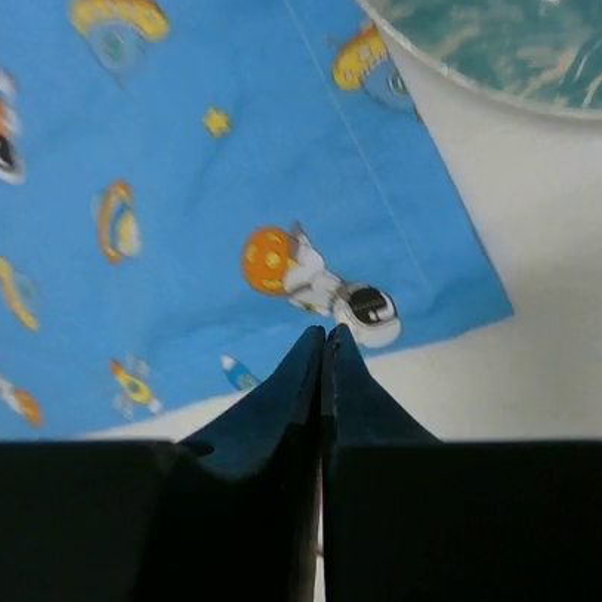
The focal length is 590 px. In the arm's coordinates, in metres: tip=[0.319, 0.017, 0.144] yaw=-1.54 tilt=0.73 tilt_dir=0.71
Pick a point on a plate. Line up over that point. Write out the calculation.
Plate: at (568, 8)
Where the gripper would land: (469, 228)
Gap right in the image ≈ 0.035 m
Gap up in the image ≈ 0.082 m
Image right, in the arm's axes = (cos(yaw), sin(yaw)) = (cos(-1.54), sin(-1.54)) = (0.031, -1.000)
Image up, in the arm's axes = (-sin(yaw), cos(yaw)) = (1.000, 0.031)
Move = gap right × image right + gap up × image up = 0.035 × (0.031, -1.000) + 0.082 × (1.000, 0.031) = (0.083, -0.032) m
Goal = tip + move = (0.319, 0.017) + (0.083, -0.032) = (0.402, -0.015) m
Distance to move = √(0.083² + (-0.032)²) = 0.089 m
Lined up before moving (within 0.02 m)? 0.089 ≥ 0.02, so no
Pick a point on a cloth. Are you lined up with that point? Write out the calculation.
Cloth: at (157, 160)
Where the gripper would land: (469, 228)
Gap right in the image ≈ -0.163 m
Gap up in the image ≈ 0.019 m
Image right, in the arm's axes = (cos(yaw), sin(yaw)) = (cos(-1.54), sin(-1.54)) = (0.031, -1.000)
Image up, in the arm's axes = (-sin(yaw), cos(yaw)) = (1.000, 0.031)
Move = gap right × image right + gap up × image up = -0.163 × (0.031, -1.000) + 0.019 × (1.000, 0.031) = (0.014, 0.164) m
Goal = tip + move = (0.319, 0.017) + (0.014, 0.164) = (0.333, 0.181) m
Distance to move = √(0.014² + 0.164²) = 0.165 m
Lined up (within 0.02 m)? 0.165 ≥ 0.02, so no
